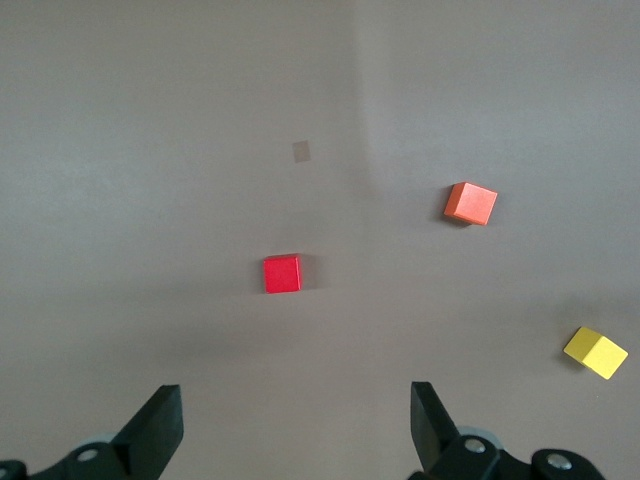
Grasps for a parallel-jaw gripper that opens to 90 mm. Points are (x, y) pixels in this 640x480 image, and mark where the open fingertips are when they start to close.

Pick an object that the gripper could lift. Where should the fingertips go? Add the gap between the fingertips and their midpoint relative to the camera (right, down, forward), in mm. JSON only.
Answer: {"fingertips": [[260, 274], [308, 269]], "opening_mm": 71, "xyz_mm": [-57, 41, 573]}

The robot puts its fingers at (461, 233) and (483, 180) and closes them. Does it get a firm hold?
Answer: Yes

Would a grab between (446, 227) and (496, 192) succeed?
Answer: Yes

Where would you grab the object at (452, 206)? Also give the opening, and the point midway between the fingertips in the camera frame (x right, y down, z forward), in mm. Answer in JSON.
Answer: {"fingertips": [[458, 233], [475, 176]], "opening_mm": 87, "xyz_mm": [212, -58, 571]}

